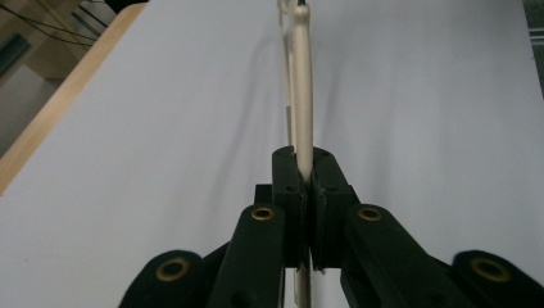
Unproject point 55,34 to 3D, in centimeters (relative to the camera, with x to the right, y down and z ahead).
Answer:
(-99.3, -55.1, 126.6)

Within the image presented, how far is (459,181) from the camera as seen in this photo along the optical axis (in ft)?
0.619

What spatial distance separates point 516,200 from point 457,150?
0.150ft

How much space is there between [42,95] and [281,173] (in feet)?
6.756

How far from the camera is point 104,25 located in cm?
152.4

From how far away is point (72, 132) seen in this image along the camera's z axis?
337 millimetres

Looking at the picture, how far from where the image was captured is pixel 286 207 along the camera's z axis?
81 millimetres

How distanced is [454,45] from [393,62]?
5.3 cm

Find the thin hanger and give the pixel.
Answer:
(302, 77)

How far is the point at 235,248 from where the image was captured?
62mm

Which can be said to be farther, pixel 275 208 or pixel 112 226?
pixel 112 226

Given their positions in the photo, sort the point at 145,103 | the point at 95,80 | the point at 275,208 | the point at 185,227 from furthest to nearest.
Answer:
the point at 95,80
the point at 145,103
the point at 185,227
the point at 275,208

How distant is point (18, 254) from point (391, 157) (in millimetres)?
349

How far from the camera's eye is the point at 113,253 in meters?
0.236

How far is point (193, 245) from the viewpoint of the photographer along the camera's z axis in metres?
0.219

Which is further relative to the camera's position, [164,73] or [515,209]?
[164,73]

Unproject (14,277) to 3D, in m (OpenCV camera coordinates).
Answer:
(-0.233, 0.112, 0.250)

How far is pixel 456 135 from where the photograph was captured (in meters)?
0.205
